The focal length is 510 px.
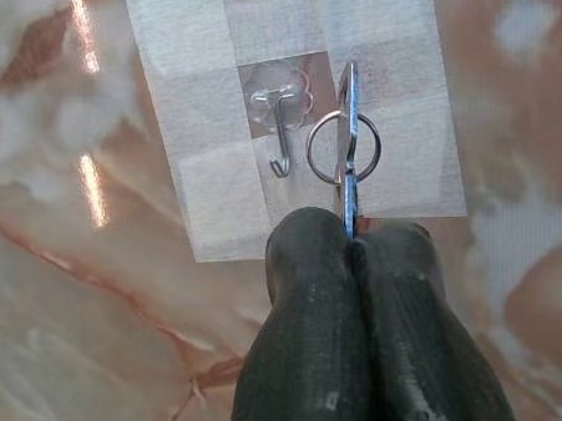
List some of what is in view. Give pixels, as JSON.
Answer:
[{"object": "key", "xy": [345, 153]}, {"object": "small clear hook", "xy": [279, 130]}]

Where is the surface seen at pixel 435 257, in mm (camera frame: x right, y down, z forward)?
(29, 9, 92)

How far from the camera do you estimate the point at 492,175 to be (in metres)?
0.15

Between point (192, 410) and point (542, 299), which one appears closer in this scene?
point (542, 299)

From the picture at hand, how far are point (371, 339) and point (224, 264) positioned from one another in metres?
0.13

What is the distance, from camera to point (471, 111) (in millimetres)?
151

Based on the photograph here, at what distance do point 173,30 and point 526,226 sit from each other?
5.17 inches

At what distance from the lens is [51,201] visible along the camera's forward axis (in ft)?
0.68

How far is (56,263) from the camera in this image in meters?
0.22

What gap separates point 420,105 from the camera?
0.15 m

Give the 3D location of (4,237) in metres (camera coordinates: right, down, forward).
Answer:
(-0.116, 0.012, 0.220)

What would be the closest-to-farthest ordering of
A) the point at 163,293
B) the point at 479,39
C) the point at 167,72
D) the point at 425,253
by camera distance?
1. the point at 425,253
2. the point at 479,39
3. the point at 167,72
4. the point at 163,293

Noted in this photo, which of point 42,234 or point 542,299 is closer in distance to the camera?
point 542,299

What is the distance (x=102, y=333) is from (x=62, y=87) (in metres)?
0.10

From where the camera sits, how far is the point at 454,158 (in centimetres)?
15.7

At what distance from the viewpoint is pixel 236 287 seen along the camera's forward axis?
195 millimetres

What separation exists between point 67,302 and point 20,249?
29 millimetres

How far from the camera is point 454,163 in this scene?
0.16 meters
